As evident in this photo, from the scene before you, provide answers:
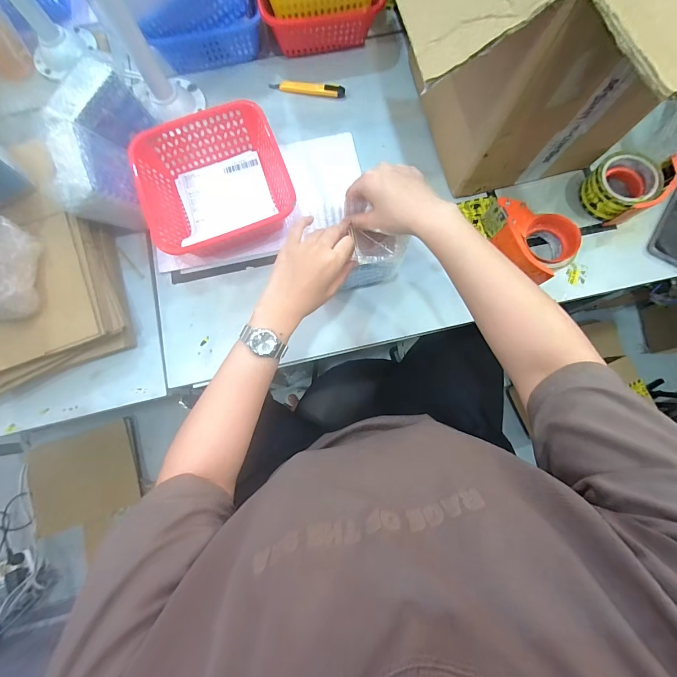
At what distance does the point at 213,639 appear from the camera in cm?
17.7

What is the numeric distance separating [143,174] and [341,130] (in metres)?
0.355

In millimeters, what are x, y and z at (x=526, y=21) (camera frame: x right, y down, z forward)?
(170, -288, 297)

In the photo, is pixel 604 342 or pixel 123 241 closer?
pixel 123 241

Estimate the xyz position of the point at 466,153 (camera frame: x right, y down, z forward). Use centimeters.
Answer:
(19.4, -28.0, 49.8)

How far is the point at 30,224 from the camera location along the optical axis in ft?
1.529

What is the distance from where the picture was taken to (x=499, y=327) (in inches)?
13.03

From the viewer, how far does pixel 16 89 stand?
0.655m

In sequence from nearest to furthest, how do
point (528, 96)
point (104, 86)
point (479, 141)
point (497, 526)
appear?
point (497, 526)
point (528, 96)
point (479, 141)
point (104, 86)

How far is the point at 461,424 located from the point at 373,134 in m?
0.540

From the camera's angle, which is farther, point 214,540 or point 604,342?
point 604,342

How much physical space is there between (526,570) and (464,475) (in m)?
0.072

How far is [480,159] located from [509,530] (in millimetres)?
486

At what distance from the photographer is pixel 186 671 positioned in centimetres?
16.6

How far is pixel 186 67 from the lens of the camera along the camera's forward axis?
63.6cm

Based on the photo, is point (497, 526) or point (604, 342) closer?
point (497, 526)

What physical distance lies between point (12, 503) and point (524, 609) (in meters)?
1.694

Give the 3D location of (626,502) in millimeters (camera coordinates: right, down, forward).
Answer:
(171, 98, 195)

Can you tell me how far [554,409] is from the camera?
0.910 feet

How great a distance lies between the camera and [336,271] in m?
0.365

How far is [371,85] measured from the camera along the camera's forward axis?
24.75 inches

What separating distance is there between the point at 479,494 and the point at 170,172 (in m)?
0.663

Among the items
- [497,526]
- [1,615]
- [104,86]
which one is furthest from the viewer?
[1,615]
